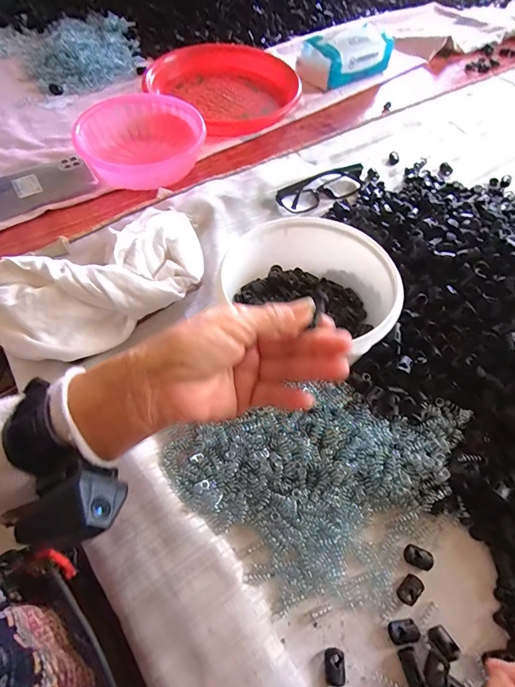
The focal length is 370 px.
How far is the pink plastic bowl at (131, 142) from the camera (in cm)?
53.0
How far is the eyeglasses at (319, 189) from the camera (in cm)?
49.4
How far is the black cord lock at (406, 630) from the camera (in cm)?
26.5
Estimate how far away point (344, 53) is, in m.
0.631
